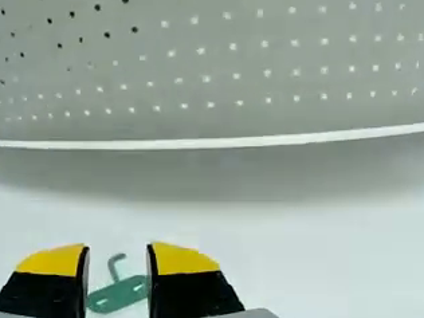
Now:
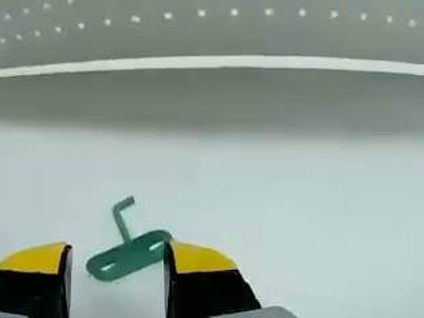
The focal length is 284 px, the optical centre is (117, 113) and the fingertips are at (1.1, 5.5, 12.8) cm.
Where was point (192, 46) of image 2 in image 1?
[193, 129]
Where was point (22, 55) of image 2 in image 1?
[37, 129]
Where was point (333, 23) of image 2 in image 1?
[322, 104]
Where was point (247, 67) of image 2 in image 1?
[243, 147]
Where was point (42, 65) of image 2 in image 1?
[55, 141]
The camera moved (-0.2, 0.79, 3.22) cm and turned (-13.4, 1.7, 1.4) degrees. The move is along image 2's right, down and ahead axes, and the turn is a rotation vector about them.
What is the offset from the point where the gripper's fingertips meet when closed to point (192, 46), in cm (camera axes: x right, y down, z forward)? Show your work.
Match in image 1: (193, 129)
Lens distortion: too large to triangulate
Depth by eye ~ 21.8 cm
Right of the camera ~ 6.0 cm
Down from the camera ~ -5.4 cm
From the fingertips = (right, down, depth) - fingertips = (6.0, -5.4, 21.8) - (1.1, 5.5, 12.8) = (4.9, -10.9, 9.0) cm
Would closing now pinch that exact spot? no
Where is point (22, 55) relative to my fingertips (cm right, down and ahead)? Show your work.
Match in image 1: (37, 129)
Lens distortion: small
Without the rotation = (37, 129) rotated by (13.4, -1.7, -1.4) degrees = (26, 64)
Shift in y = 64 - 55 = 9 px, too small to triangulate
Depth by eye ~ 29.2 cm
Right of the camera ~ -10.4 cm
Down from the camera ~ -6.3 cm
From the fingertips = (right, down, depth) - fingertips = (-10.4, -6.3, 29.2) - (1.1, 5.5, 12.8) = (-11.5, -11.8, 16.4) cm
Would closing now pinch that exact spot? no
